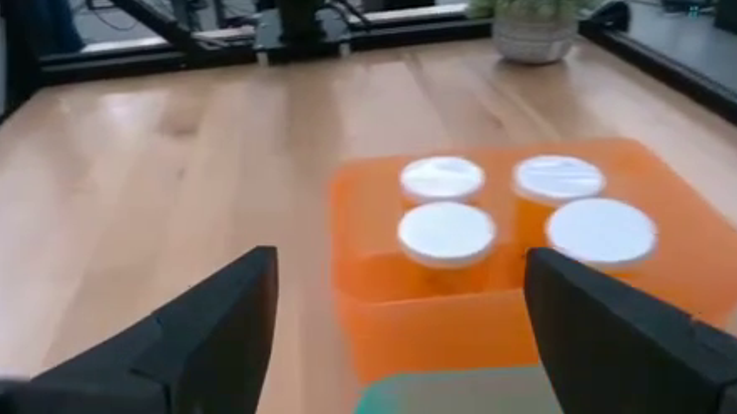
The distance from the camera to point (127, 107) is 568 mm.
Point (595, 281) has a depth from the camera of 92 mm.
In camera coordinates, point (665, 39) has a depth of 3293 mm.
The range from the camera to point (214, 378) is 76 mm.
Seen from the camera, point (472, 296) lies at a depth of 218 mm.
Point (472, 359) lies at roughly 236 mm from the camera.
